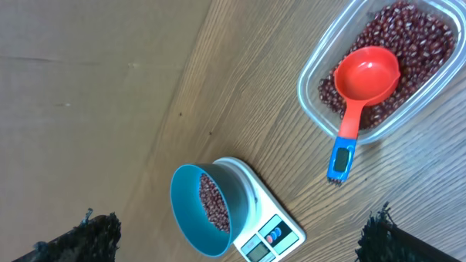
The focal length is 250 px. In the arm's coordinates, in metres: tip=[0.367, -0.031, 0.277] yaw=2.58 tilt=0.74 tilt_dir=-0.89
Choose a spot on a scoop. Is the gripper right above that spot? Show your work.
Scoop: at (367, 70)
Going straight down, the gripper lands at: (397, 131)
Offset right in the image ≈ -0.032 m
Offset up in the image ≈ 0.072 m
Image right, in the arm's axes = (cos(yaw), sin(yaw)) = (cos(2.58), sin(2.58)) = (-0.846, 0.533)
Image up, in the arm's axes = (-sin(yaw), cos(yaw)) = (-0.533, -0.846)
Move = offset right × image right + offset up × image up = -0.032 × (-0.846, 0.533) + 0.072 × (-0.533, -0.846) = (-0.011, -0.078) m
New position = tip + move = (0.367, -0.031) + (-0.011, -0.078) = (0.356, -0.109) m
Length of the move = √((-0.011)² + (-0.078)²) = 0.079 m
Lined up (within 0.02 m)? 0.079 ≥ 0.02, so no
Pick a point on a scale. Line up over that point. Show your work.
Scale: at (271, 236)
Going straight down, the gripper lands at: (397, 131)
Offset right in the image ≈ -0.169 m
Offset up in the image ≈ -0.209 m
Image right, in the arm's axes = (cos(yaw), sin(yaw)) = (cos(2.58), sin(2.58)) = (-0.846, 0.533)
Image up, in the arm's axes = (-sin(yaw), cos(yaw)) = (-0.533, -0.846)
Move = offset right × image right + offset up × image up = -0.169 × (-0.846, 0.533) + (-0.209) × (-0.533, -0.846) = (0.254, 0.087) m
New position = tip + move = (0.367, -0.031) + (0.254, 0.087) = (0.621, 0.056) m
Length of the move = √(0.254² + 0.087²) = 0.268 m
Lined up before the move (within 0.02 m)? 0.268 ≥ 0.02, so no
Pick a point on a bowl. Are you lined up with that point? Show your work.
Bowl: at (210, 240)
Going straight down, the gripper lands at: (397, 131)
Offset right in the image ≈ -0.272 m
Offset up in the image ≈ -0.236 m
Image right, in the arm's axes = (cos(yaw), sin(yaw)) = (cos(2.58), sin(2.58)) = (-0.846, 0.533)
Image up, in the arm's axes = (-sin(yaw), cos(yaw)) = (-0.533, -0.846)
Move = offset right × image right + offset up × image up = -0.272 × (-0.846, 0.533) + (-0.236) × (-0.533, -0.846) = (0.356, 0.055) m
New position = tip + move = (0.367, -0.031) + (0.356, 0.055) = (0.723, 0.024) m
Length of the move = √(0.356² + 0.055²) = 0.360 m
Lined up (within 0.02 m)? 0.360 ≥ 0.02, so no
